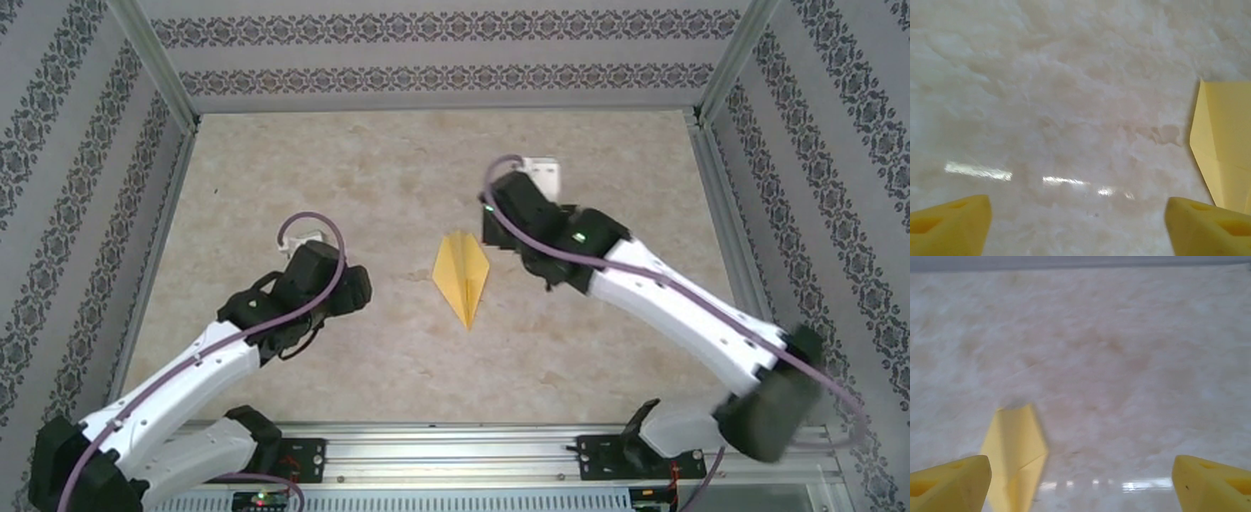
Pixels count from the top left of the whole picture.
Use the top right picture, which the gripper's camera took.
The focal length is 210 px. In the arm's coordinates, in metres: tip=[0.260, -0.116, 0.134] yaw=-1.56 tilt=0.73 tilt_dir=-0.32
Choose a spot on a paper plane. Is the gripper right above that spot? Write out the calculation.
Paper plane: pixel (1224, 144)
Going straight down, the gripper lands at: (1043, 191)
Offset right in the image ≈ 0.222 m
Offset up in the image ≈ 0.057 m
Image right, in the arm's axes = (cos(yaw), sin(yaw)) = (cos(-1.56), sin(-1.56)) = (0.011, -1.000)
Image up, in the arm's axes = (-sin(yaw), cos(yaw)) = (1.000, 0.011)
Move = offset right * image right + offset up * image up = 0.222 * (0.011, -1.000) + 0.057 * (1.000, 0.011) = (0.059, -0.221) m
New position = tip + move = (0.260, -0.116) + (0.059, -0.221) = (0.319, -0.337) m
Distance to move = sqrt(0.059^2 + (-0.221)^2) = 0.229 m
Lined up (within 0.02 m)? 0.229 >= 0.02, so no
